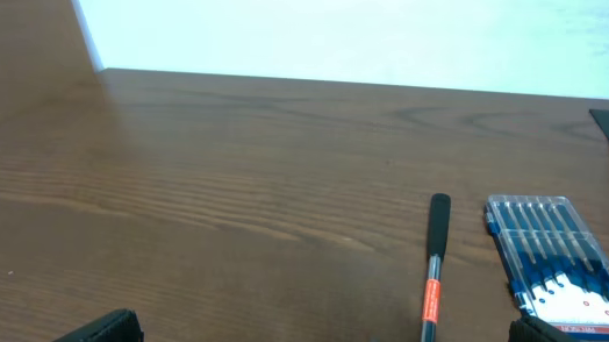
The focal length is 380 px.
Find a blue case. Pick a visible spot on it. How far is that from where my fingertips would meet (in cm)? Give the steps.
Where the fingertips would meet: at (322, 334), depth ≈ 9.5 cm
Blue case: at (568, 287), depth ≈ 26.6 cm
Forward = object depth − fingertip depth = 26.6 − 9.5 = 17.1 cm
Right of the fingertips ≈ 17.3 cm
Down from the fingertips ≈ 2.8 cm
Distance = √(forward² + right² + down²) = √(17.1² + 17.3² + 2.8²) = 24.5 cm
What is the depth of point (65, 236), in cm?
33.0
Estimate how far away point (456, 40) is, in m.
0.519
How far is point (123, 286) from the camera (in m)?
0.284
